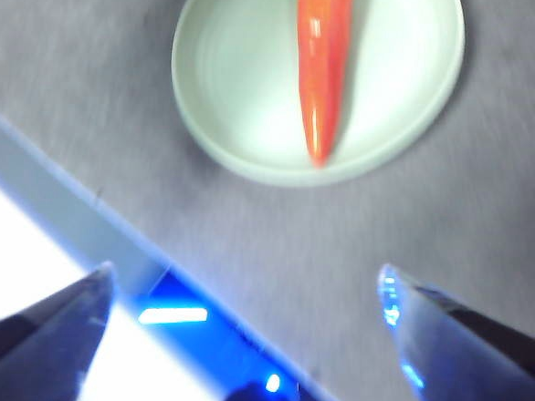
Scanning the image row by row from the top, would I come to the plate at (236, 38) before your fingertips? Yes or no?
Yes.
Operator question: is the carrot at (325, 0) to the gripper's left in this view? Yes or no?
No.
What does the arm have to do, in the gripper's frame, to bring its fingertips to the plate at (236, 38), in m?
0.010 m left; 0.072 m up; 0.234 m forward.
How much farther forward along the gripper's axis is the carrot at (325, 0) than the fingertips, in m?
0.183 m.
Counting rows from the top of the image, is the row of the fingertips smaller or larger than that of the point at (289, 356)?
Smaller.
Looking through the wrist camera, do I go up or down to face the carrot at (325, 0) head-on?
Up.
